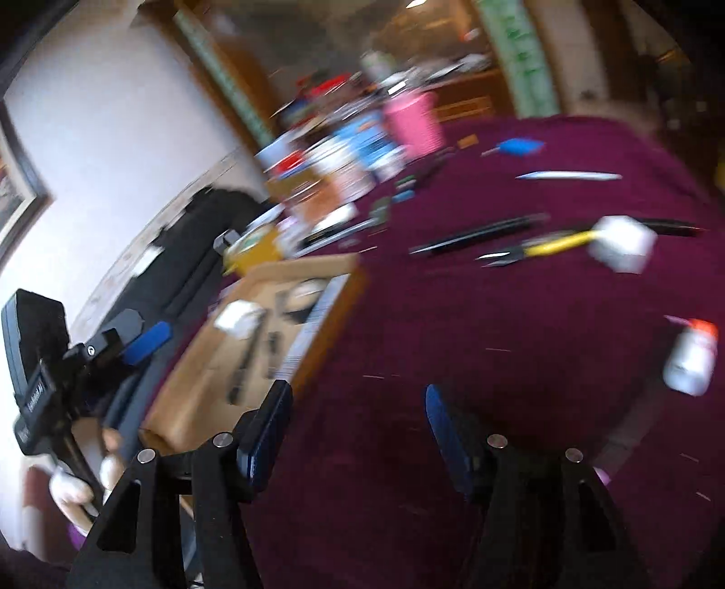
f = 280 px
The estimated depth of point [208, 278] from the camera is 122.5 cm.
Point [273, 407] appears at a camera distance of 9.2 cm.
Relative to the camera, point [491, 144] sits at a depth of 41.8 cm.
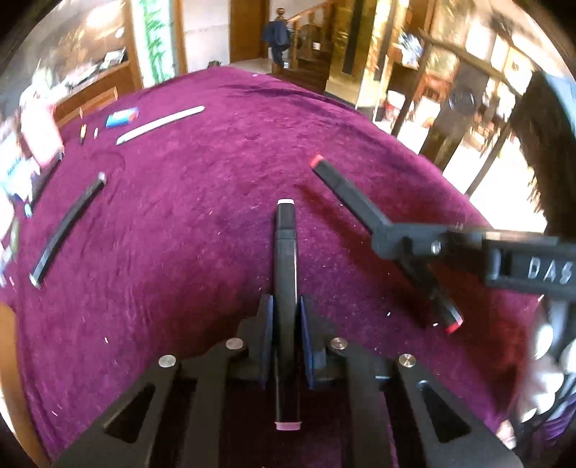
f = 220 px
The estimated depth of point [435, 270] from the camera is 14.9 cm.
Point [208, 59] appears at a camera distance of 302.4 cm.
Relative to the camera, point [120, 127] sits at a depth of 28.1 cm.
